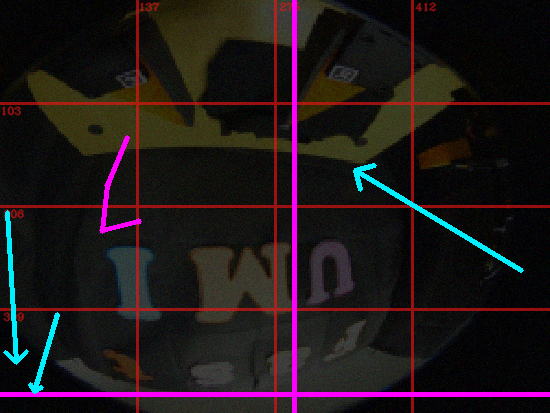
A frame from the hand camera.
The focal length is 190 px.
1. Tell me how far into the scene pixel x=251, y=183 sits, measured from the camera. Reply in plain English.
It's 66.6cm away.
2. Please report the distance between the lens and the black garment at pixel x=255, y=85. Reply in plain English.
26.6cm or so.
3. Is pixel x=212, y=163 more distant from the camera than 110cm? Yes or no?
no
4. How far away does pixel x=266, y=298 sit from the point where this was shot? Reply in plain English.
Pixel x=266, y=298 sits about 60.6cm away.
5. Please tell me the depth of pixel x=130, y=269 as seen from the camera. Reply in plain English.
Roughly 44.2cm.
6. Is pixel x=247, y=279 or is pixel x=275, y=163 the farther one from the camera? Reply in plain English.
pixel x=275, y=163
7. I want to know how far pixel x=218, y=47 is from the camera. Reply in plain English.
The camera is 18.9cm from pixel x=218, y=47.
